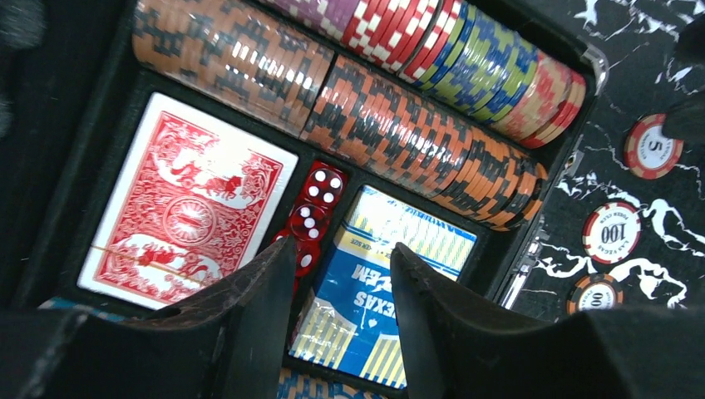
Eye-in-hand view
**how far sideways is the dice at (324, 186) from the tool tip
(Unit: inches) Count right as positive.**
-0.3

**Report the distance the dice at (324, 186) lies ahead of the fingertips along the gripper's heading. (Unit: inches)**
1.1

